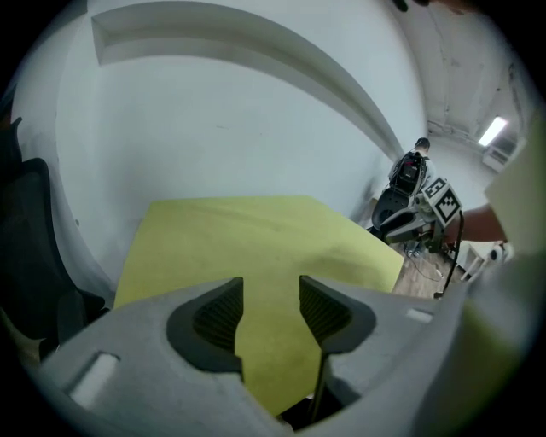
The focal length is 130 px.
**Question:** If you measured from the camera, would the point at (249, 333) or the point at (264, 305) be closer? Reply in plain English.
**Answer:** Going with the point at (249, 333).

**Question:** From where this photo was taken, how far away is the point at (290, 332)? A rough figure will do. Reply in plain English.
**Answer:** Looks like 0.16 meters.

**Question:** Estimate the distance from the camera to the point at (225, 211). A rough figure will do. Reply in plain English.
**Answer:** About 0.43 meters.

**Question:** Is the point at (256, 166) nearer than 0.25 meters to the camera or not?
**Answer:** No

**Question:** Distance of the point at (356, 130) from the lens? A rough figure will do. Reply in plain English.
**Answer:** Estimated at 0.79 meters.

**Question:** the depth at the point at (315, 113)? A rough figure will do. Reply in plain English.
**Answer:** Looks like 0.59 meters.

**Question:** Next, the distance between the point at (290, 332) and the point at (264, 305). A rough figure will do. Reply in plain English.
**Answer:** Estimated: 0.06 meters.

